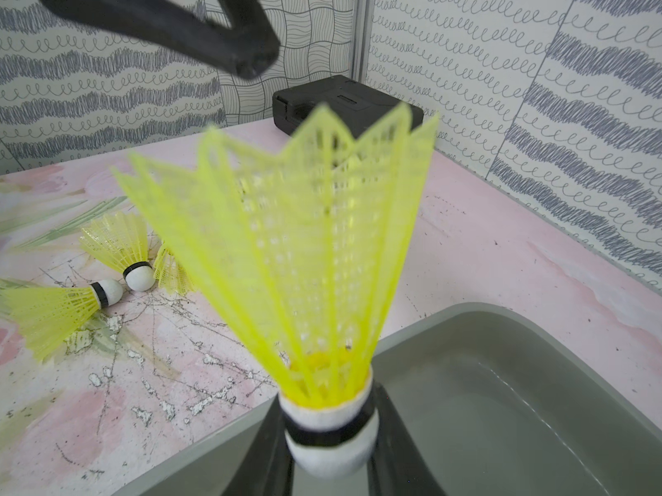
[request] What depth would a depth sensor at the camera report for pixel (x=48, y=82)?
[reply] 42.1 centimetres.
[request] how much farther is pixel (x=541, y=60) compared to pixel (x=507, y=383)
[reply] 13.5 centimetres.
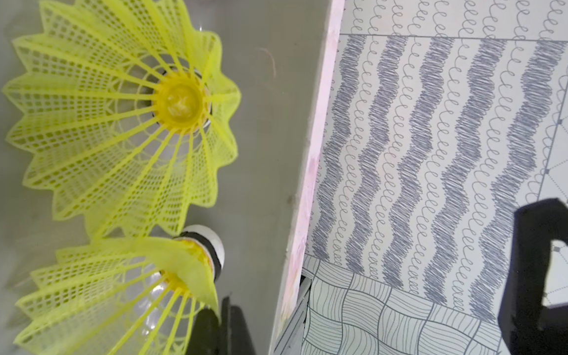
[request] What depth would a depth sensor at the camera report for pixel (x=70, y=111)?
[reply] 9.5 centimetres.
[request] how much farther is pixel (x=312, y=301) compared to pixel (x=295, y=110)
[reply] 48.4 centimetres.
